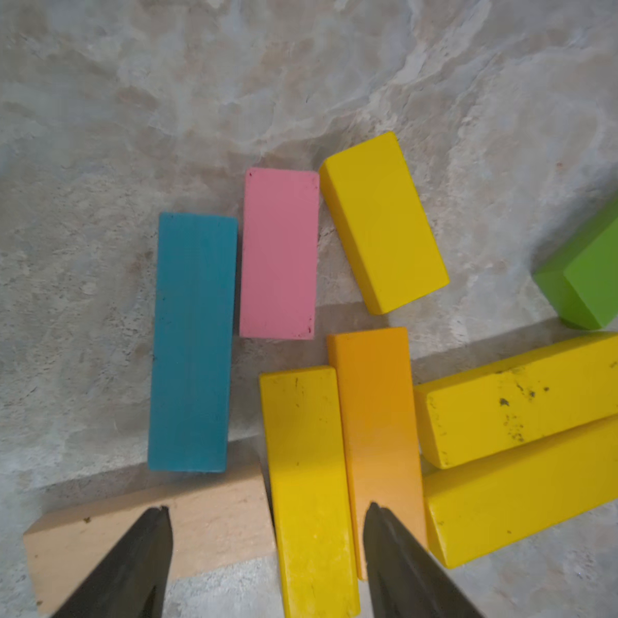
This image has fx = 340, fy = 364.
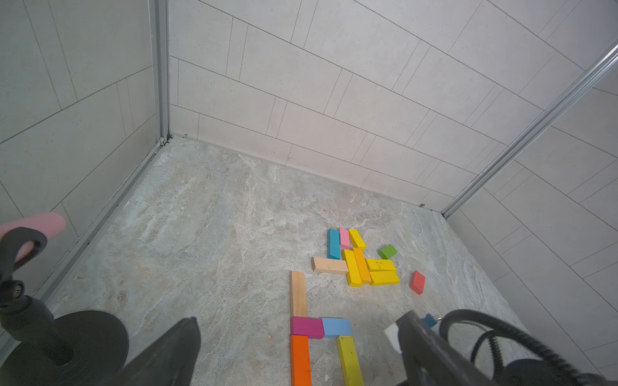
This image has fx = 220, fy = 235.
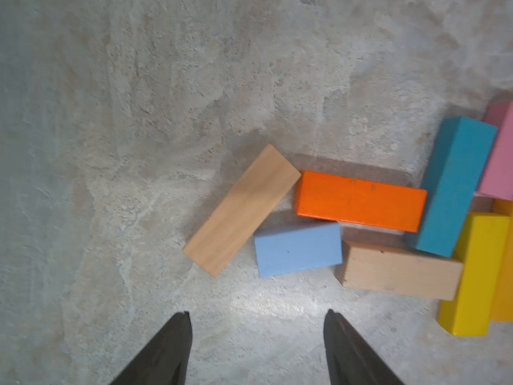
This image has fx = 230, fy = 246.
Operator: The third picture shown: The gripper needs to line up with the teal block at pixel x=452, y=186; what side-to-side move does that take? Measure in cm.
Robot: right by 13.4
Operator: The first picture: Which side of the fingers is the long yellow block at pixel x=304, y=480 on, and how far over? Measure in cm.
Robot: right by 1.3
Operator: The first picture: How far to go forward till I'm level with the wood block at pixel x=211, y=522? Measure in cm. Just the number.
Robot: 2.0
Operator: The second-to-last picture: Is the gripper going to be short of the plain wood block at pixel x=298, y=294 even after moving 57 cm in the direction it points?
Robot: no
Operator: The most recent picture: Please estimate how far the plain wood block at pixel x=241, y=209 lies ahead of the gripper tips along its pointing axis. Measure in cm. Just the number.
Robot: 6.3
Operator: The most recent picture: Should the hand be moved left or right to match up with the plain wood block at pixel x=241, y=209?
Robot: left
